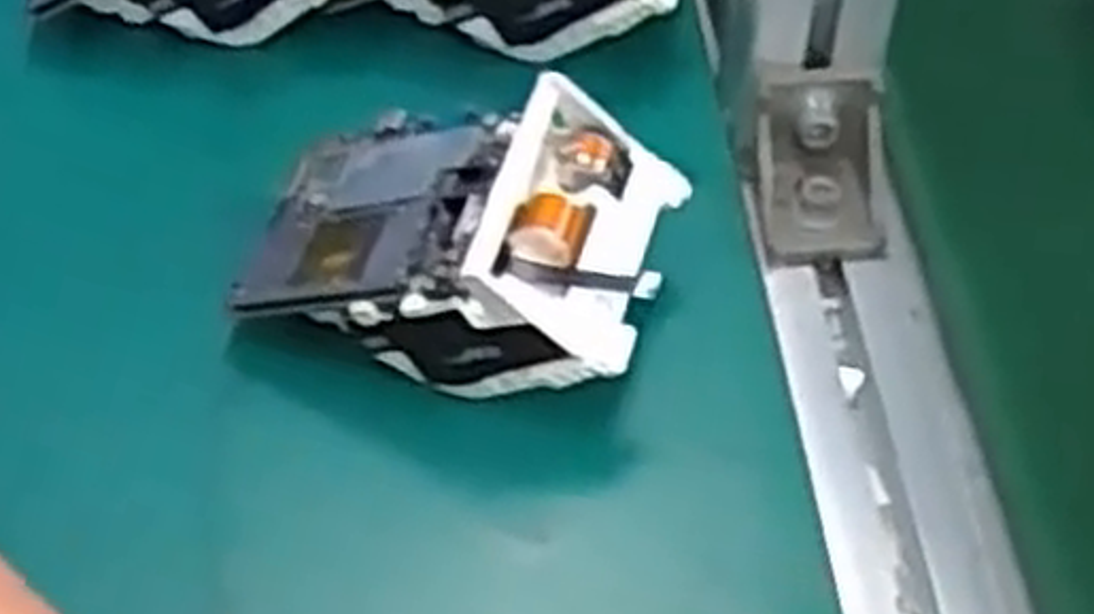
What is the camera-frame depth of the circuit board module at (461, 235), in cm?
45.1
